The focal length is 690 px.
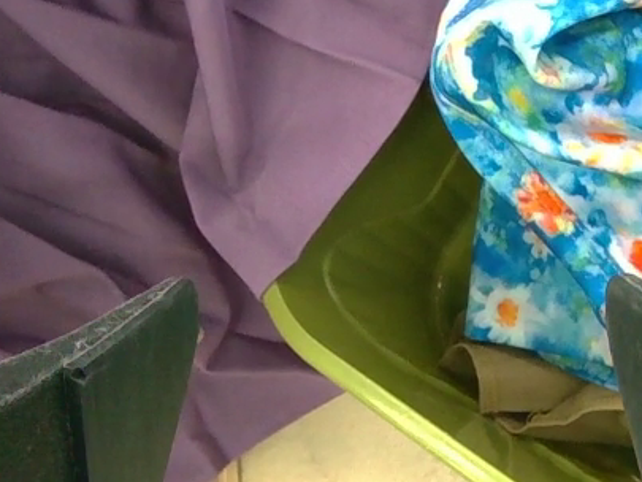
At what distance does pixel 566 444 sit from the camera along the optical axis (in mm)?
305

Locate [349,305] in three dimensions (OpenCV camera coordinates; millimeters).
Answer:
(14, 29, 319)

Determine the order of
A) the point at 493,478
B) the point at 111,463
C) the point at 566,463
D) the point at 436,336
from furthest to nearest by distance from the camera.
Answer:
the point at 436,336
the point at 566,463
the point at 493,478
the point at 111,463

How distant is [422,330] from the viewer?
0.373m

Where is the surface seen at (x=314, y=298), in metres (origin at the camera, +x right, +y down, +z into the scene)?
(-0.002, 0.024, 0.296)

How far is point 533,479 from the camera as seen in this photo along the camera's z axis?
0.225 meters

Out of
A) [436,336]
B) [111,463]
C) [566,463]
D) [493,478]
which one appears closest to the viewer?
[111,463]

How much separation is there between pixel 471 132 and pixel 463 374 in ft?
0.433

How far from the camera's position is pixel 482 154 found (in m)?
0.255

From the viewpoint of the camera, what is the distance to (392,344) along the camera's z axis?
328 millimetres

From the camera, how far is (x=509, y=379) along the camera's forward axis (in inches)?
12.02

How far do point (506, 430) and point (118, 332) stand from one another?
231mm

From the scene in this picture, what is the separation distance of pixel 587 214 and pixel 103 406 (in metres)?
0.186

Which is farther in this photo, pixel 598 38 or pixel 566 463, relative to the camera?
pixel 566 463

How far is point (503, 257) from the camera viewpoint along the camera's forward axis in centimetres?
30.6

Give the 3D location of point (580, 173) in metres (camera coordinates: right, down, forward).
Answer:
(0.095, -0.025, 0.242)

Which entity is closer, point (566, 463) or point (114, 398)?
point (114, 398)

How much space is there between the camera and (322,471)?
43.3 cm

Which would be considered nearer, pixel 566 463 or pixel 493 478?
pixel 493 478

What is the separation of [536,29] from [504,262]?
0.133m

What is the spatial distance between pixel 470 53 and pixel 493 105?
1.9cm

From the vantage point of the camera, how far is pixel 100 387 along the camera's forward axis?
0.351 feet

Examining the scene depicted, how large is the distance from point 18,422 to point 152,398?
0.138 ft
